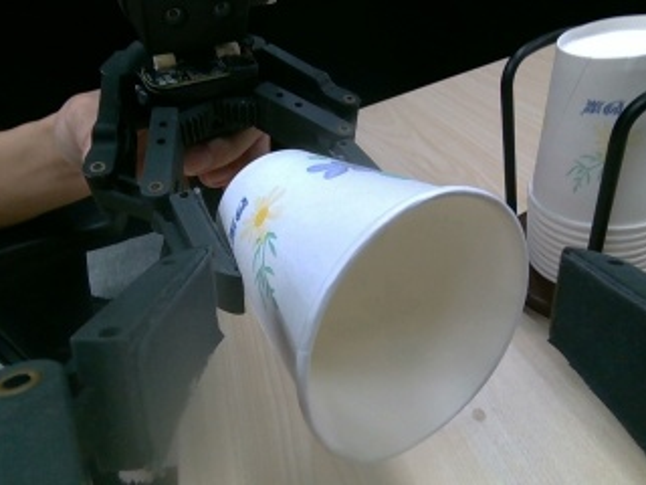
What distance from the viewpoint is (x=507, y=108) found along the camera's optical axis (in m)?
0.23

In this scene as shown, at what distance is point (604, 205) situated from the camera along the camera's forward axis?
186mm

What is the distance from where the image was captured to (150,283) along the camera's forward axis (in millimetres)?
68

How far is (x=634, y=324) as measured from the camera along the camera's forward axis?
69 millimetres

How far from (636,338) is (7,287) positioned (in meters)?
0.45

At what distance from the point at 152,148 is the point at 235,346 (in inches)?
6.30

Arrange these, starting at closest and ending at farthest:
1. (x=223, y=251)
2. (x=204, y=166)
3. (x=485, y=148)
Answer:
(x=223, y=251)
(x=204, y=166)
(x=485, y=148)

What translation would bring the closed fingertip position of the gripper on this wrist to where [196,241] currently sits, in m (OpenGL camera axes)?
(-0.052, 0.007, -0.023)

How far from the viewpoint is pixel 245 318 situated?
302 mm

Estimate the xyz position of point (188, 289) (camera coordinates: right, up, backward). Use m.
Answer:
(-0.021, -0.007, -0.070)

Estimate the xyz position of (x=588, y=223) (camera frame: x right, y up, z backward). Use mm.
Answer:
(129, 9, -207)

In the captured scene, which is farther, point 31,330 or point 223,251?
point 31,330

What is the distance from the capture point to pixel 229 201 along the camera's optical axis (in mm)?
141

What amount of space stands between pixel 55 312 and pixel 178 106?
320 millimetres

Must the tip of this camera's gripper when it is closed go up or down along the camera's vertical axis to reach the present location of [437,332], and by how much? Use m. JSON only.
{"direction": "down", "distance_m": 0.018}

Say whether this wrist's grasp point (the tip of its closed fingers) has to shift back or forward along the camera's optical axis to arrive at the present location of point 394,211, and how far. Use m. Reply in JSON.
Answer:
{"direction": "back", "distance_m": 0.032}

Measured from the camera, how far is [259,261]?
0.11 metres

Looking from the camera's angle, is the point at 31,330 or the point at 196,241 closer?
the point at 196,241

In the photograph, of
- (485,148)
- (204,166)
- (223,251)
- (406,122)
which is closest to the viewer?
(223,251)

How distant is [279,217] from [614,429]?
183 millimetres

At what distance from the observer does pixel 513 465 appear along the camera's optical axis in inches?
7.38

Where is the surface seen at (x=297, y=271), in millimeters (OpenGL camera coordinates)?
(-5, -6, -90)

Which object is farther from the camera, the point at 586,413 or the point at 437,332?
the point at 586,413

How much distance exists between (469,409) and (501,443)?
2.1 centimetres

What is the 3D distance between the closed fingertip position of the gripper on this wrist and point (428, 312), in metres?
0.02

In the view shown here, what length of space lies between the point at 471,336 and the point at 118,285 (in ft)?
4.83

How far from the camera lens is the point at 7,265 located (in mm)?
357
